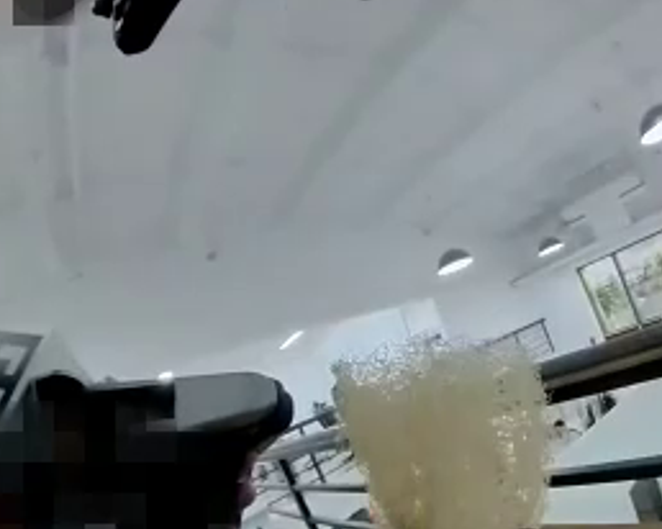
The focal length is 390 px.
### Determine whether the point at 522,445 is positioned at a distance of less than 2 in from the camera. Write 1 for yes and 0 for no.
0

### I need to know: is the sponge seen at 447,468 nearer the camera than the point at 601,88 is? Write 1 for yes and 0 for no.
1

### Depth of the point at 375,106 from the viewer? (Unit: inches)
149.5 in

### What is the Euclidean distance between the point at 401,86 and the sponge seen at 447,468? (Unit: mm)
3972 mm

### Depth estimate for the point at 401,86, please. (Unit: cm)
361.4 cm

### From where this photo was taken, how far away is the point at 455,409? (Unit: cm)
9.6 cm

